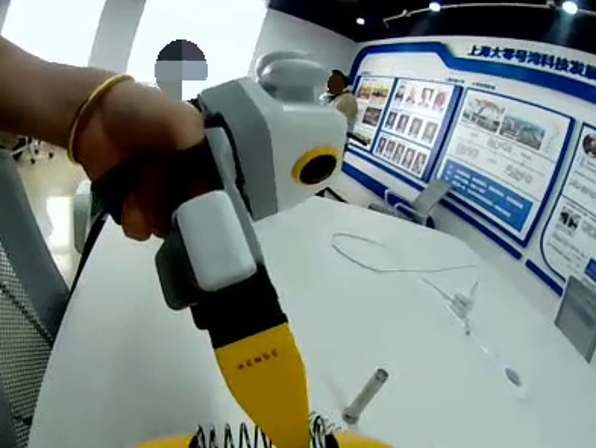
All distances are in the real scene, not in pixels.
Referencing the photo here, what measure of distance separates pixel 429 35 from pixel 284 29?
2.092 meters

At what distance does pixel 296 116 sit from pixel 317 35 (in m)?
5.013

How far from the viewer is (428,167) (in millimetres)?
2969

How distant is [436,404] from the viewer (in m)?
0.284

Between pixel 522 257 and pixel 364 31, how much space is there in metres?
4.060

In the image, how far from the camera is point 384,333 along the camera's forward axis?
1.258 ft

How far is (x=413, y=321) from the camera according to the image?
0.441 meters

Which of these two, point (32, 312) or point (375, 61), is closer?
point (32, 312)

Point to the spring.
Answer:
[244, 441]

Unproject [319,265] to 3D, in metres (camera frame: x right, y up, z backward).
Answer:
(0.034, -0.065, -0.505)

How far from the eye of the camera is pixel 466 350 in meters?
0.415

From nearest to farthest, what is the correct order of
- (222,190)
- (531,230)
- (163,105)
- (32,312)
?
(222,190) < (163,105) < (32,312) < (531,230)

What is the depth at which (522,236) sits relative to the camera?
6.330ft

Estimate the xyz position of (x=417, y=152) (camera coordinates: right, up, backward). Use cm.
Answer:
(124.2, 77.8, -312.0)

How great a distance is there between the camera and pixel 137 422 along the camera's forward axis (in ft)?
0.546

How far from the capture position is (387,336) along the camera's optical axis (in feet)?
1.240

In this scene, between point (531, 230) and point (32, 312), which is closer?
point (32, 312)

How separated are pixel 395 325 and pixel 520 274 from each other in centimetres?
209.6
